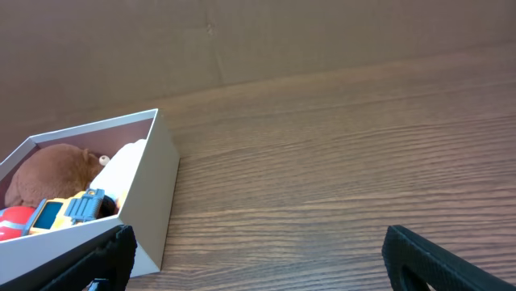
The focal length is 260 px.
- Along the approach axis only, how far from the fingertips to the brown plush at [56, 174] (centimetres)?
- 19.7 centimetres.
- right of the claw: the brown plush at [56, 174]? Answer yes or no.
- No.
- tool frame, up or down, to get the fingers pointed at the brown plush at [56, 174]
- Down.
